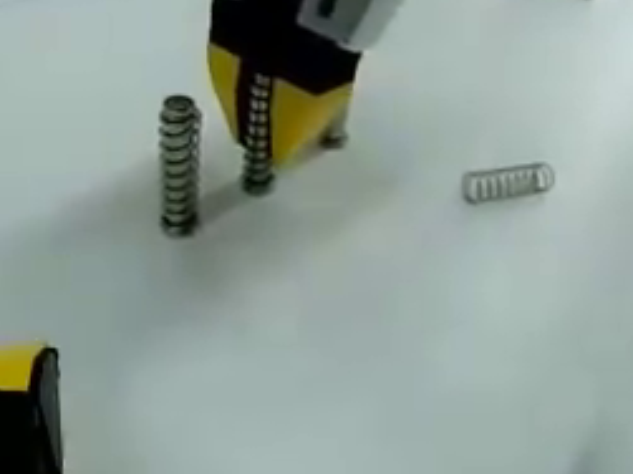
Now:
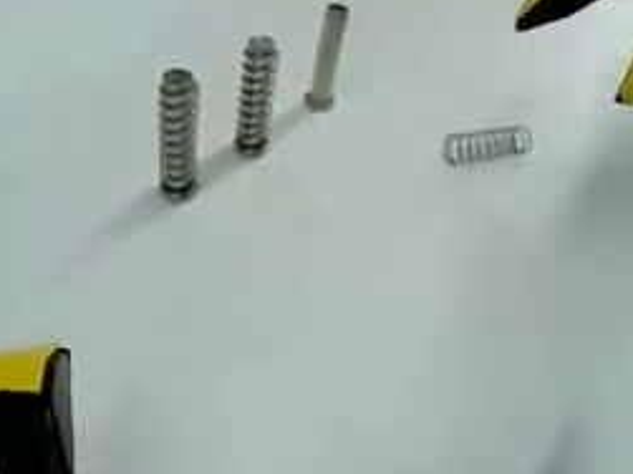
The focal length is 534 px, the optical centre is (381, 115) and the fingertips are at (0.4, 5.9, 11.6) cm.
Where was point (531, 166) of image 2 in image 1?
[553, 203]
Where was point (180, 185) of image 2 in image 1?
[181, 219]
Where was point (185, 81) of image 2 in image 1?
[187, 109]
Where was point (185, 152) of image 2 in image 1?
[186, 185]
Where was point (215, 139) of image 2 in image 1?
[220, 175]
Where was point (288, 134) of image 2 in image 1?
[298, 171]
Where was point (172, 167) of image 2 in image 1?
[173, 200]
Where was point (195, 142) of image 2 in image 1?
[197, 174]
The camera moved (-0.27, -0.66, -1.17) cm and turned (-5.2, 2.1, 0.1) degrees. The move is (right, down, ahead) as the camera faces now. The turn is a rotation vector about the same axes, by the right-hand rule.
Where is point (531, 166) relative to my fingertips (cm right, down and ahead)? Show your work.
Same point in image 1: (553, 203)
Lens distortion: too large to triangulate
Depth ≈ 29.1 cm
Right of the camera ≈ 8.4 cm
Down from the camera ≈ 2.8 cm
From the fingertips = (right, down, depth) − fingertips = (8.4, 2.8, 29.1) − (0.4, 5.9, 11.6) = (8.0, -3.1, 17.5) cm
Would closing now pinch that exact spot? no
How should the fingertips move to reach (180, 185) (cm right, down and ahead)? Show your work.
Same point in image 1: (181, 219)
Lens distortion: noticeable, but triangulation still works here
Without the rotation = (181, 219) rotated by (5.2, -2.1, -0.1) degrees = (161, 171)
Disparity in x = 161 − 180 = -19 px
Pixels from centre = 161 − 381 = -220 px
Depth = (focal length × move right − pixels from centre × move ahead) ÷ disparity = (534 × (-0.27) − (-220) × (-1.17)) ÷ (-19) = (-144.18 − 257.4) ÷ (-19) = -401.58 ÷ (-19) = 21.1 cm
Right of the camera ≈ -8.4 cm
Down from the camera ≈ 2.9 cm
From the fingertips = (right, down, depth) − fingertips = (-8.4, 2.9, 21.1) − (0.4, 5.9, 11.6) = (-8.8, -3.0, 9.5) cm
Would closing now pinch that exact spot? no
